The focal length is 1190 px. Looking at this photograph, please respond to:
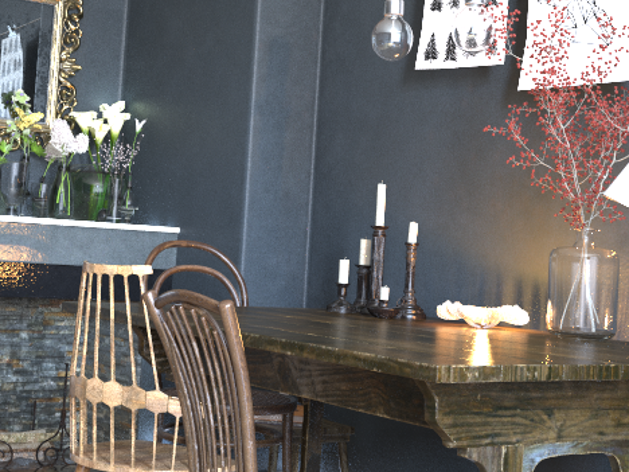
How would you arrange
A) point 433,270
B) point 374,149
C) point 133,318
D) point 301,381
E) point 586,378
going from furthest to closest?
1. point 374,149
2. point 433,270
3. point 133,318
4. point 301,381
5. point 586,378

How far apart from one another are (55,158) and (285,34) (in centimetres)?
122

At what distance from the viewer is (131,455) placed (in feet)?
9.83

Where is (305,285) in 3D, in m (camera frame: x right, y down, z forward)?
(-0.03, 0.19, 4.58)

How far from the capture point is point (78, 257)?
180 inches

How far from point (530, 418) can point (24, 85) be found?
10.6 ft

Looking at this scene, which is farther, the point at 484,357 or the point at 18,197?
the point at 18,197

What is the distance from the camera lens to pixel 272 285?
4.49 m

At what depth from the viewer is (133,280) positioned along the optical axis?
15.5 ft

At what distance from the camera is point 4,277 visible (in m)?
4.42

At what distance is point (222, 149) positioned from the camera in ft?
15.0

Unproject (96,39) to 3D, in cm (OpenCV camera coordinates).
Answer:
(-97, -87, 523)

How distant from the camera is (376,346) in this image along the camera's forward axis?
244 cm

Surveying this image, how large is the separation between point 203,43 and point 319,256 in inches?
38.9

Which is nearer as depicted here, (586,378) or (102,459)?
(586,378)

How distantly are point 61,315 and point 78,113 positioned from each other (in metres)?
0.87

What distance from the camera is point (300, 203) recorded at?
4.56 meters

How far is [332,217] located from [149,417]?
1136 mm

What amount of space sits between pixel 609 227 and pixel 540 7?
2.25 ft

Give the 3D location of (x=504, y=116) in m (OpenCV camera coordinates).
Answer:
(0.60, -0.38, 3.76)

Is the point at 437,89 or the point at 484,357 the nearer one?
the point at 484,357

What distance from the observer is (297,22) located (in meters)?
4.53

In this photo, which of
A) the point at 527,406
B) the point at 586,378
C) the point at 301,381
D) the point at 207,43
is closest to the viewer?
the point at 586,378
